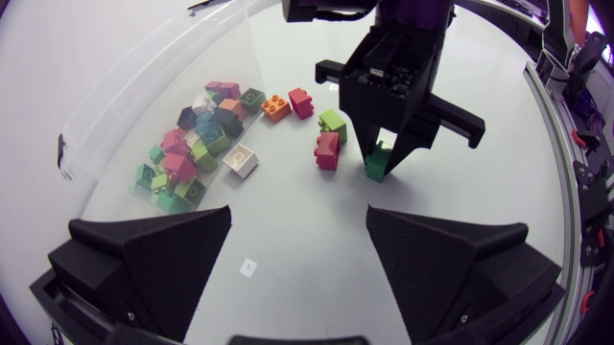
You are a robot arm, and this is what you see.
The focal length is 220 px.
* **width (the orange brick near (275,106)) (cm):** 3.4
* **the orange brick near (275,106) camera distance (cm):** 30.3
